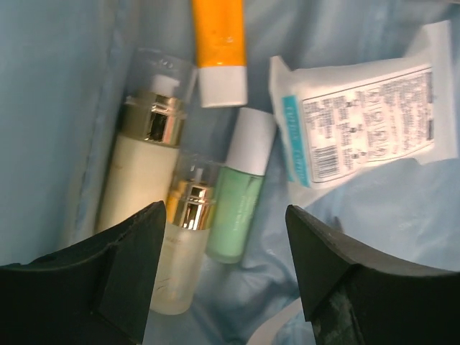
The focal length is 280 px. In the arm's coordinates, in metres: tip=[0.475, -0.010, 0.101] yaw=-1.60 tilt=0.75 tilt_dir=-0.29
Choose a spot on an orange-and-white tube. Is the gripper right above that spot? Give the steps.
Orange-and-white tube: pixel (219, 18)
Going straight down, the gripper lands at: (209, 190)
Offset right in the picture ~ 0.007 m
Offset up in the picture ~ 0.118 m
Picture right, in the arm's axes = (cos(yaw), sin(yaw)) = (cos(-1.60), sin(-1.60)) = (-0.029, -1.000)
Picture up, in the arm's axes = (-sin(yaw), cos(yaw)) = (1.000, -0.029)
Move = offset right * picture right + offset up * picture up = 0.007 * (-0.029, -1.000) + 0.118 * (1.000, -0.029) = (0.118, -0.010) m
Goal = tip + move = (0.475, -0.010) + (0.118, -0.010) = (0.593, -0.020) m
Length of the move = sqrt(0.118**2 + (-0.010)**2) = 0.118 m
Lined up (within 0.02 m)? 0.118 >= 0.02, so no
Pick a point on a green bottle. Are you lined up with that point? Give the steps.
Green bottle: pixel (243, 172)
Going straight down, the gripper lands at: (209, 190)
Offset right in the picture ~ 0.026 m
Offset up in the picture ~ 0.012 m
Picture right, in the arm's axes = (cos(yaw), sin(yaw)) = (cos(-1.60), sin(-1.60)) = (-0.029, -1.000)
Picture up, in the arm's axes = (-sin(yaw), cos(yaw)) = (1.000, -0.029)
Move = offset right * picture right + offset up * picture up = 0.026 * (-0.029, -1.000) + 0.012 * (1.000, -0.029) = (0.011, -0.026) m
Goal = tip + move = (0.475, -0.010) + (0.011, -0.026) = (0.486, -0.036) m
Length of the move = sqrt(0.011**2 + (-0.026)**2) = 0.028 m
Lined up (within 0.02 m)? 0.028 >= 0.02, so no
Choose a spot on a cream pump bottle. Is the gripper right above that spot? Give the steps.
Cream pump bottle: pixel (146, 151)
Going straight down, the gripper lands at: (209, 190)
Offset right in the picture ~ -0.043 m
Offset up in the picture ~ 0.029 m
Picture right, in the arm's axes = (cos(yaw), sin(yaw)) = (cos(-1.60), sin(-1.60)) = (-0.029, -1.000)
Picture up, in the arm's axes = (-sin(yaw), cos(yaw)) = (1.000, -0.029)
Move = offset right * picture right + offset up * picture up = -0.043 * (-0.029, -1.000) + 0.029 * (1.000, -0.029) = (0.030, 0.042) m
Goal = tip + move = (0.475, -0.010) + (0.030, 0.042) = (0.505, 0.032) m
Length of the move = sqrt(0.030**2 + 0.042**2) = 0.052 m
Lined up (within 0.02 m)? 0.052 >= 0.02, so no
